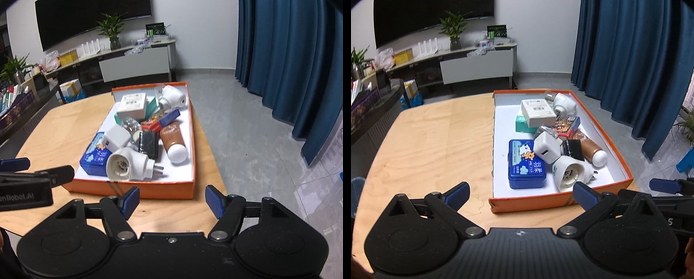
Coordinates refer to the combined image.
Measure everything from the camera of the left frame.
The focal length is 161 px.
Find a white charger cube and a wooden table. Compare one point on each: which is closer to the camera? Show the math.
White charger cube: at (116, 137), depth ~ 25.7 cm
Wooden table: at (64, 129), depth ~ 40.7 cm
Compare the depths: 25.7 < 40.7
Closer: white charger cube
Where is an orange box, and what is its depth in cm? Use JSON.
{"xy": [167, 190], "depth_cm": 21.4}
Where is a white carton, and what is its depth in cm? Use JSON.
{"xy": [132, 106], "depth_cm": 32.4}
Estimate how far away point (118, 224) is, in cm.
6.4
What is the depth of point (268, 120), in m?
1.009
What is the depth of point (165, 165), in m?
0.280
